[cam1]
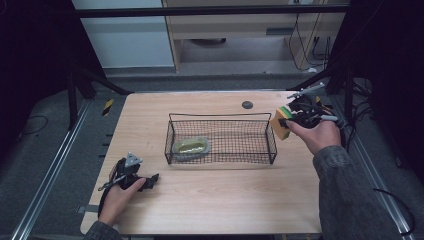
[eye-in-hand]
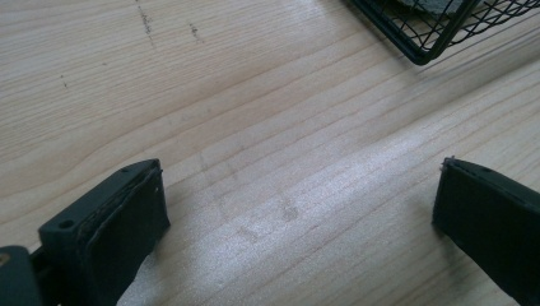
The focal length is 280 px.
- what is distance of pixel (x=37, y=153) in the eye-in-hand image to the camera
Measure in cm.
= 11.0
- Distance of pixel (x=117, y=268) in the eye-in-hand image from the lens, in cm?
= 6.3
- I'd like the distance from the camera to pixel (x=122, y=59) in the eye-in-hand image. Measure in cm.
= 13.1
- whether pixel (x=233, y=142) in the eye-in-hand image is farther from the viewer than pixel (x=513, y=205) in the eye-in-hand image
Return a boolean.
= true
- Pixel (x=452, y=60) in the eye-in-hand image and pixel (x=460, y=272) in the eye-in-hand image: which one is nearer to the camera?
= pixel (x=460, y=272) in the eye-in-hand image
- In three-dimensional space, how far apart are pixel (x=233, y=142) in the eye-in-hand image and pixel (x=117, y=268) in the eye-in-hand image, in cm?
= 6.1
